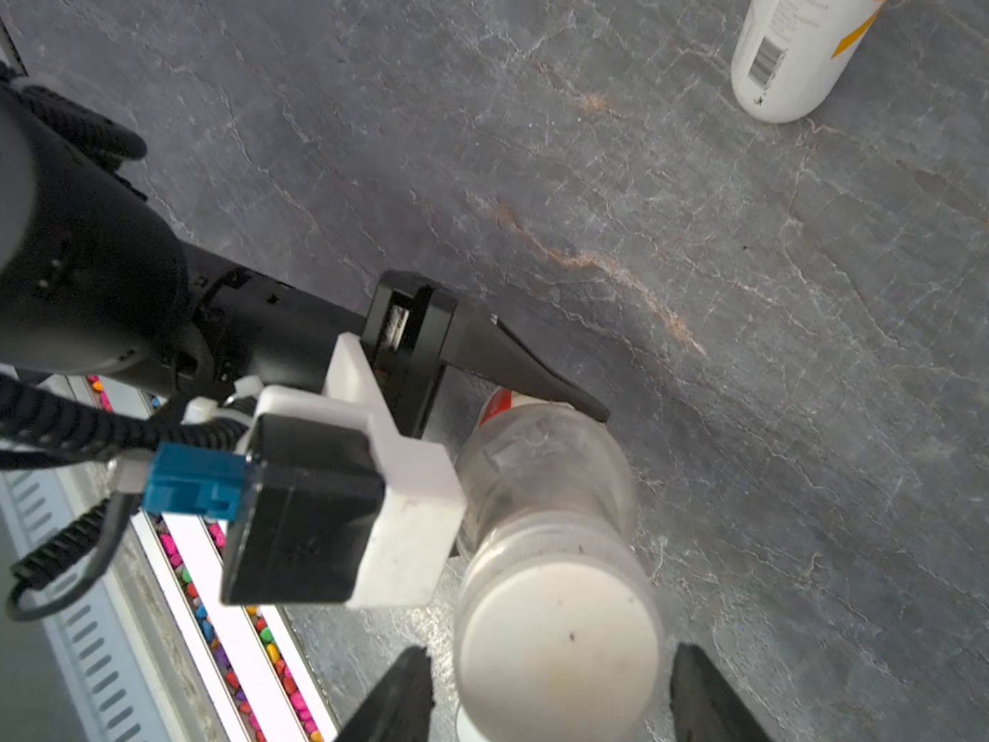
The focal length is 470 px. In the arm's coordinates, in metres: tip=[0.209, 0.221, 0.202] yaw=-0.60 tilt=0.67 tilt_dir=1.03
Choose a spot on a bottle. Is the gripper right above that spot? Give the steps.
Bottle: at (798, 36)
Going straight down, the gripper lands at: (549, 679)
Gap right in the picture ≈ 0.128 m
Gap up in the picture ≈ 0.269 m
Picture right, in the arm's axes = (cos(yaw), sin(yaw)) = (cos(-0.60), sin(-0.60)) = (0.825, -0.565)
Picture up, in the arm's axes = (-sin(yaw), cos(yaw)) = (0.565, 0.825)
Move = gap right × picture right + gap up × picture up = 0.128 × (0.825, -0.565) + 0.269 × (0.565, 0.825) = (0.258, 0.150) m
Goal = tip + move = (0.209, 0.221) + (0.258, 0.150) = (0.467, 0.371) m
Length of the move = √(0.258² + 0.150²) = 0.298 m
Lined up (within 0.02 m)? 0.298 ≥ 0.02, so no
